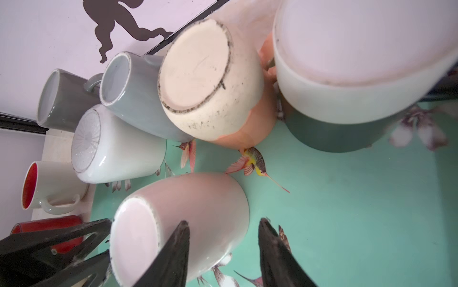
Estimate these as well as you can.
Input: Which sideways direction, right or left, would bring the gripper nearer to the grey mug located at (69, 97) as the camera sees it?
Output: left
Input: Would pulling the handle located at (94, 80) to the right bring it closer to the centre of the photo?
Output: yes
